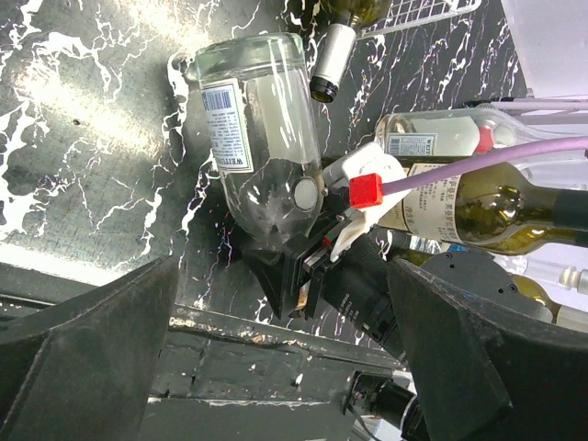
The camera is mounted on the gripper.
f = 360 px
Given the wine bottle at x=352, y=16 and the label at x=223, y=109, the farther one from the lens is the wine bottle.
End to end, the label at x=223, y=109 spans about 5.7 centimeters.
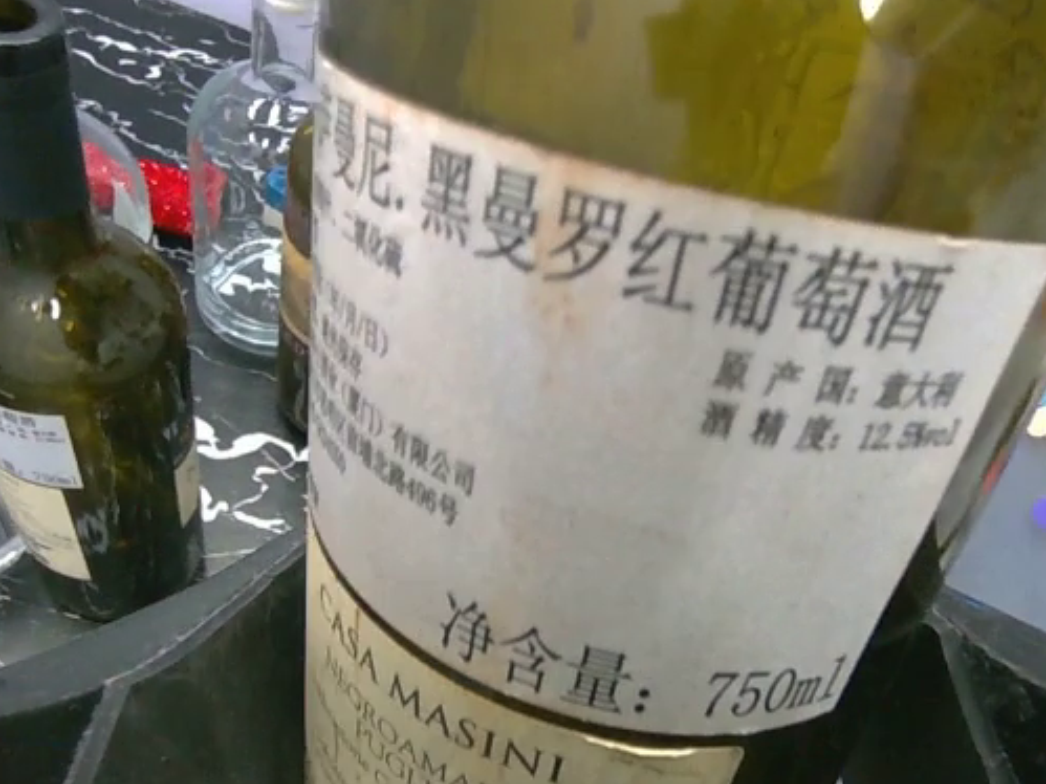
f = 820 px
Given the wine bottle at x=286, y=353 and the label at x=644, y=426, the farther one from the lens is the wine bottle.
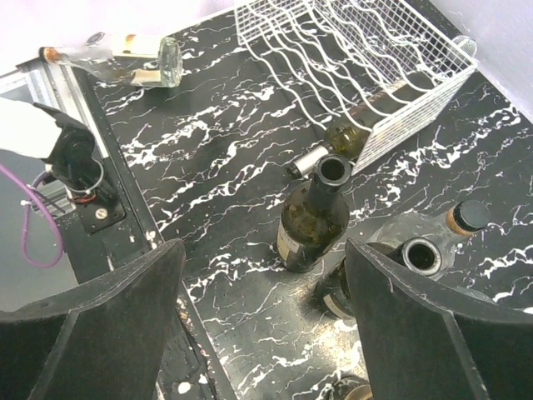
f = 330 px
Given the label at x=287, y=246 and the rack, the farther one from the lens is the rack.
